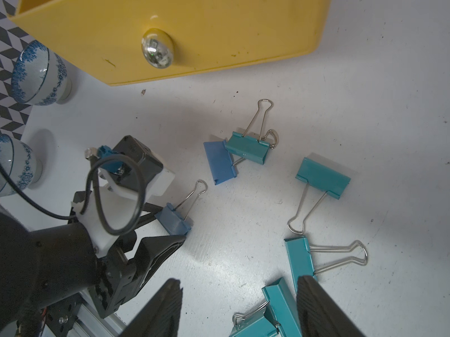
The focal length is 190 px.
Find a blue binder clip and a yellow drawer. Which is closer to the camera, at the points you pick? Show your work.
Blue binder clip: pixel (315, 174), depth ≈ 20.4 cm
Yellow drawer: pixel (225, 34), depth ≈ 12.3 cm
Comparison: 12.3 < 20.4
Closer to the camera: yellow drawer
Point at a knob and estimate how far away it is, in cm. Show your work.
Pixel: (157, 45)
Opposite edges: (142, 48), (173, 48)
Size in the image = 173 - 142 = 31 px
True size ≈ 2.1 cm
Distance from the camera = focal length × true size / size in the image = 190 × 2.1 / 31 = 12.9 cm
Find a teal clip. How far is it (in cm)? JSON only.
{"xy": [244, 145], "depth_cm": 22.8}
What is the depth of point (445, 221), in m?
0.172
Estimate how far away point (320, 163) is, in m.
0.214
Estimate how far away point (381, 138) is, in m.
0.197
